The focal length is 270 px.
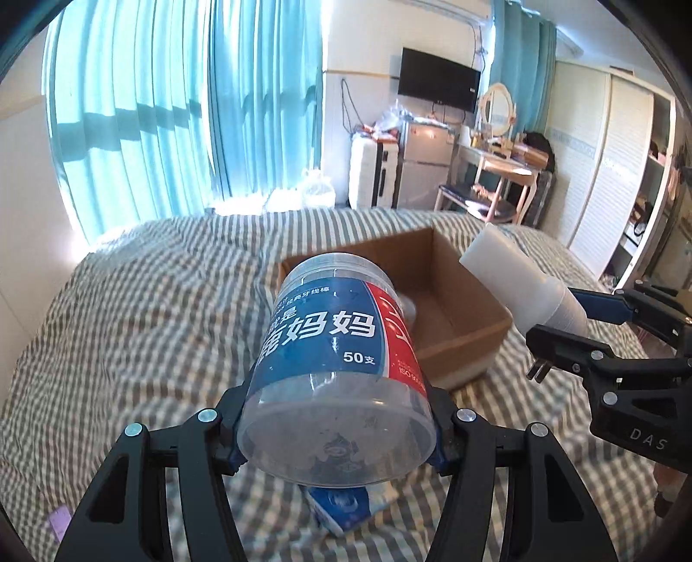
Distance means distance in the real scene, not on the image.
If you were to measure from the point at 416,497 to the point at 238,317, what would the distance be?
0.32 meters

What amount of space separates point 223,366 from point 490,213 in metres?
1.51

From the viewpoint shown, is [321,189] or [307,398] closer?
[307,398]

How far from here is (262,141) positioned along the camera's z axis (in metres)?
1.86

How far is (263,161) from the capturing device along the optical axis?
6.493ft

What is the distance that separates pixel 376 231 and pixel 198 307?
0.37 m

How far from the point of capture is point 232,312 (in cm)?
35.7

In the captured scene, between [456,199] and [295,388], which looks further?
[456,199]

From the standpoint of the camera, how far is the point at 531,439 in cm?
5.6

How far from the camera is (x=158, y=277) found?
13.69 inches

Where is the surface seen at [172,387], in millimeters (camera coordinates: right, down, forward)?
(-172, 95, 231)

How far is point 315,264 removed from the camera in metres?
0.12

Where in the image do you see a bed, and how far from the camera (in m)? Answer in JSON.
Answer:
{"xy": [151, 302], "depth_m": 0.313}

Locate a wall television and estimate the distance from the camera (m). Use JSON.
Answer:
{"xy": [439, 80], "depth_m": 1.471}

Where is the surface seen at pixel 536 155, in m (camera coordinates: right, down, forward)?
(1.709, -1.212, 1.549)

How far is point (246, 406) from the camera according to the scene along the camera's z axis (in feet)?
0.24

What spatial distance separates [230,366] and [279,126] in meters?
2.12

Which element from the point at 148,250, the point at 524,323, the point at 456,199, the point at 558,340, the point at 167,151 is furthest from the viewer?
the point at 456,199

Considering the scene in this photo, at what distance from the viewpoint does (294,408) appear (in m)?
0.06
